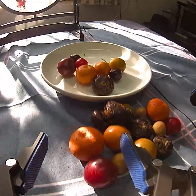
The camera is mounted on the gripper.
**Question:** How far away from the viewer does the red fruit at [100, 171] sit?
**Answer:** Approx. 5.3 in

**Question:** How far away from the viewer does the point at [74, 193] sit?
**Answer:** Approx. 5.4 in

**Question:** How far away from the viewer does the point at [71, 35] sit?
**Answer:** Approx. 22.4 in

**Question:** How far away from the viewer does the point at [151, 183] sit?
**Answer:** Approx. 2.5 in

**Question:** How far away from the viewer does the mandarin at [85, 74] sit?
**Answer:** Approx. 10.8 in

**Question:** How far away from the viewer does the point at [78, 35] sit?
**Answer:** Approx. 22.2 in

